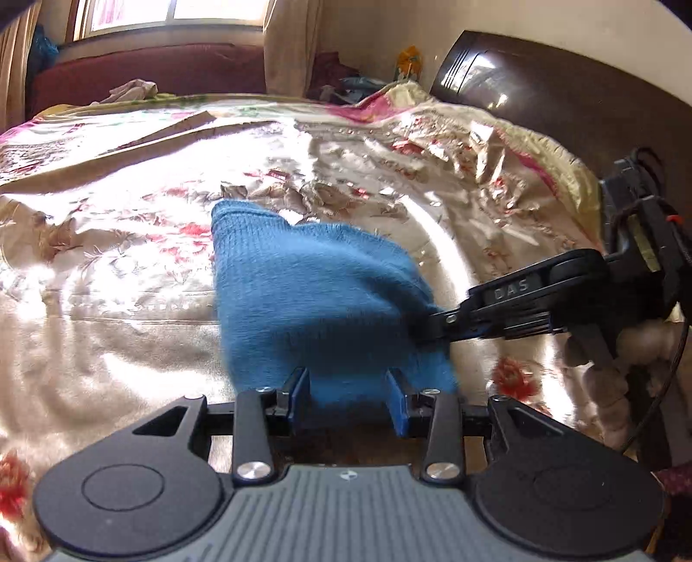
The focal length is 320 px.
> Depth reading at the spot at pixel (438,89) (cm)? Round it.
around 137 cm
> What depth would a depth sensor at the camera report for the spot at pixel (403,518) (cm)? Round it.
around 5 cm
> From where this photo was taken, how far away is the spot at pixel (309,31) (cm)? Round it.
around 144 cm
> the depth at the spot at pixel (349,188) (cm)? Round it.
around 49 cm
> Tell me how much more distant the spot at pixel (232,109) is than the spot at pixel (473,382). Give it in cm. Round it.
around 56 cm
